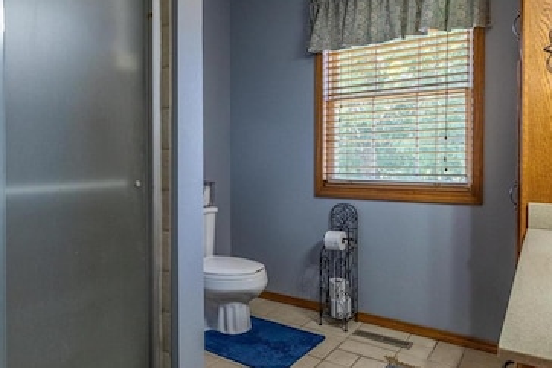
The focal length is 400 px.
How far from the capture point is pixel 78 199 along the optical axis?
132 cm

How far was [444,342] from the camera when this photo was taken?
8.07ft

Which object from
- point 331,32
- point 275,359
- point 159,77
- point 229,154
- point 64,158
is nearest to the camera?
point 64,158

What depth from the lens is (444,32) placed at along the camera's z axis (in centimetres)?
238

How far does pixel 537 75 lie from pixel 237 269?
1796 millimetres

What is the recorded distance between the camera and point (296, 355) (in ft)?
7.56

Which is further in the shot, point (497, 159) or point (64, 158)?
point (497, 159)

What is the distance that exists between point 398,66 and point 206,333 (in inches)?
82.4

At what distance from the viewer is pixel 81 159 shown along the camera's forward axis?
132 centimetres

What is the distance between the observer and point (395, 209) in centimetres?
260

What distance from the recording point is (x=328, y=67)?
2.80 meters

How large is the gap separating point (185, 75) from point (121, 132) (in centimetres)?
32

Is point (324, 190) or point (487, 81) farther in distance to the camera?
point (324, 190)

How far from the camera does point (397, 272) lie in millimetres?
2606

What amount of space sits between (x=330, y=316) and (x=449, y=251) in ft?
2.95

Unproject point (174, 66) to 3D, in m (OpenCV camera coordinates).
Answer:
(-0.39, -0.45, 1.49)

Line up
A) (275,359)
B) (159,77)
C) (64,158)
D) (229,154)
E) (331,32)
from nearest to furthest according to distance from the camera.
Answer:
(64,158)
(159,77)
(275,359)
(331,32)
(229,154)

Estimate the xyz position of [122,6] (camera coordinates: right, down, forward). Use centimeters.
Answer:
(-56, -65, 141)

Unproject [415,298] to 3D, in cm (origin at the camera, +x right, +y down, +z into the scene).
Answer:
(86, 70, 255)

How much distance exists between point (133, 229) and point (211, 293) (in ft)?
3.36

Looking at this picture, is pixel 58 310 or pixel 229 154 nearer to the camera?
pixel 58 310

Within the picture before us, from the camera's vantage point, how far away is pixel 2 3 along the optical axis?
107cm

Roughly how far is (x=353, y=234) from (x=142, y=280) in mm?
1570
